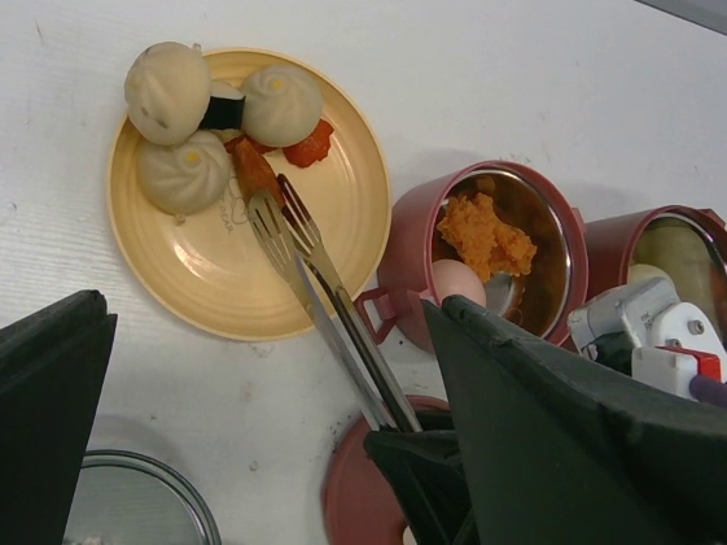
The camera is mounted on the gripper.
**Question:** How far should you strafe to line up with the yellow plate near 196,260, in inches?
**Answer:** Should be 2.4 in left.

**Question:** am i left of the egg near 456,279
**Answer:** yes

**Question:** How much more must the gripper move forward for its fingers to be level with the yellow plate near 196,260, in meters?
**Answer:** 0.147 m from the fingertips.

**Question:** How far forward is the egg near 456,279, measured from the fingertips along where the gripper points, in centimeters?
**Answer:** It's 15.5 cm.

